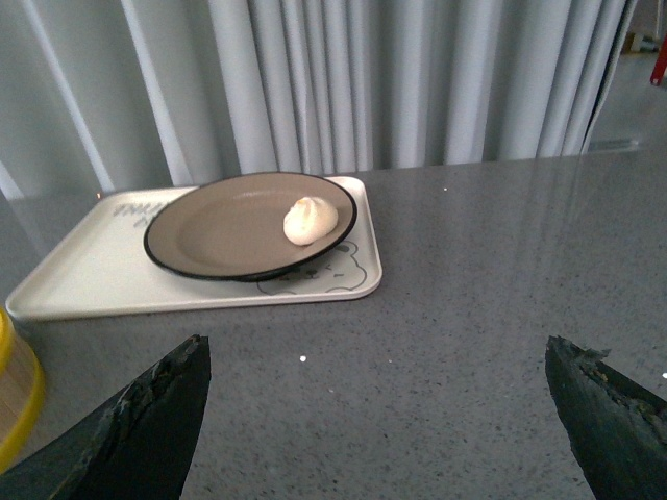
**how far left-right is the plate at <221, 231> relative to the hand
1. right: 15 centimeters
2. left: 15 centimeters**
2

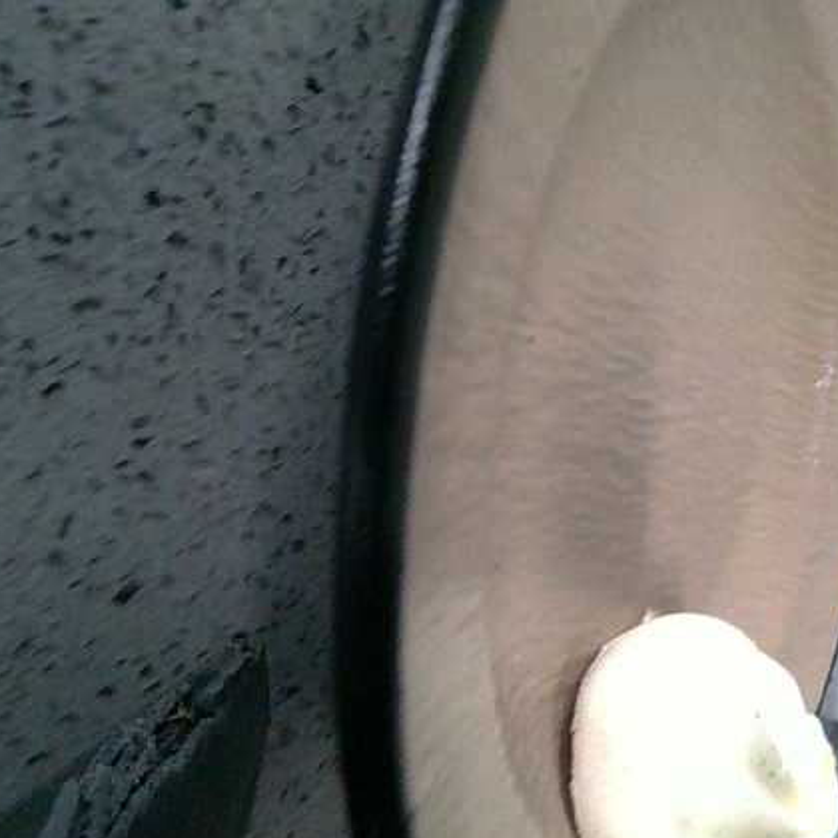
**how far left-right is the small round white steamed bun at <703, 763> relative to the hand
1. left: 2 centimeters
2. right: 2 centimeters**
2

